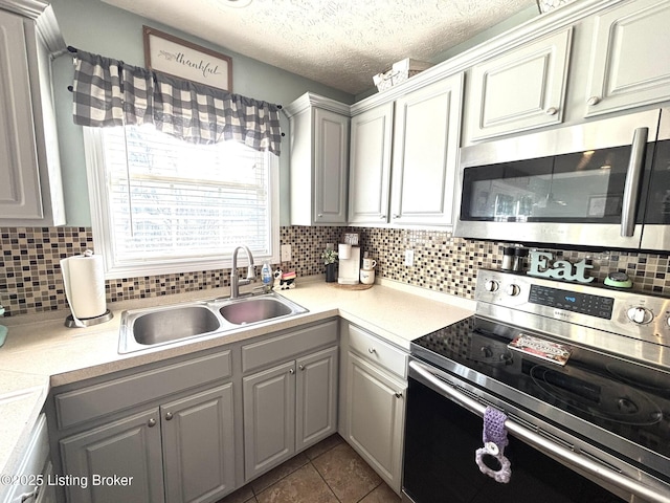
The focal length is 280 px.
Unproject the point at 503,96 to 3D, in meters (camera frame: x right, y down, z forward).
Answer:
(0.72, -0.67, 1.20)

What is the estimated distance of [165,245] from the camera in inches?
64.8

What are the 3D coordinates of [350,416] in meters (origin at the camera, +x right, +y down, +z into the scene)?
(0.09, 0.96, 1.62)

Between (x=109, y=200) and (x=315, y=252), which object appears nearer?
(x=109, y=200)

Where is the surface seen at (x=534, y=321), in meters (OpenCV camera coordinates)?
(0.92, 0.32, 1.28)

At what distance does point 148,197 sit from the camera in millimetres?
1574

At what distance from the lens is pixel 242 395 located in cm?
134

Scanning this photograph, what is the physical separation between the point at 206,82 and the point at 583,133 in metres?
1.87

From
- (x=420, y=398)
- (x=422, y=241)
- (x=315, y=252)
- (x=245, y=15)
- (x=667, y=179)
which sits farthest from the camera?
(x=315, y=252)

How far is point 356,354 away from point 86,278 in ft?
4.46

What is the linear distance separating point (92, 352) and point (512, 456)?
59.2 inches

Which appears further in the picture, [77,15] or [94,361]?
[77,15]

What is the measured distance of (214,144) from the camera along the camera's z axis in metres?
1.69

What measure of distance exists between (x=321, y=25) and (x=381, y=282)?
165cm

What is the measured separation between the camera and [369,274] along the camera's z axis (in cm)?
213

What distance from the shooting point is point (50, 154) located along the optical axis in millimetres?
1155

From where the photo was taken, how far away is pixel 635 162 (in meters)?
0.86

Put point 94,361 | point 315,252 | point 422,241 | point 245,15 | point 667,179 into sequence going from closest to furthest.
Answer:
1. point 667,179
2. point 94,361
3. point 245,15
4. point 422,241
5. point 315,252

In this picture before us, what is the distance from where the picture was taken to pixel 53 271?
4.38 feet

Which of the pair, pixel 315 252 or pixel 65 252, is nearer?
pixel 65 252

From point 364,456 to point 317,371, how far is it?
515 millimetres

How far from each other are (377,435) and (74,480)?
4.06 feet

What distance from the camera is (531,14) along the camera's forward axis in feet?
4.43
